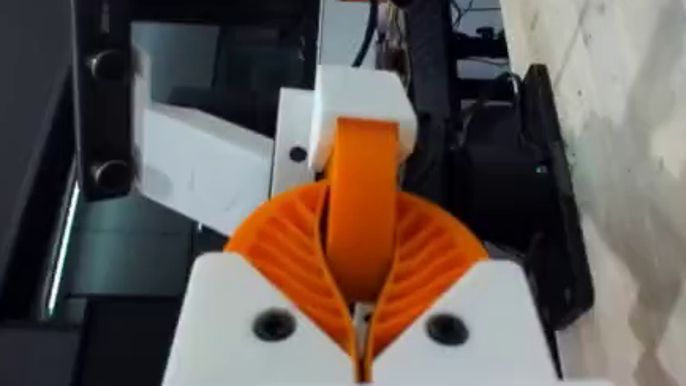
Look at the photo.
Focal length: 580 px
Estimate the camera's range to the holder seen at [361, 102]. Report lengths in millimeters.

234 mm

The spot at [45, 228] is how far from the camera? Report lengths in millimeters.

2583 mm

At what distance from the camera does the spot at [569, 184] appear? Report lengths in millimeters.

391 mm

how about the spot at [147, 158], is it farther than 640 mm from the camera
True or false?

false

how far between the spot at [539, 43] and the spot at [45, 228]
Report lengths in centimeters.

260.7 cm

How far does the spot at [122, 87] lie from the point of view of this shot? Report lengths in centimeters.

30.1 cm

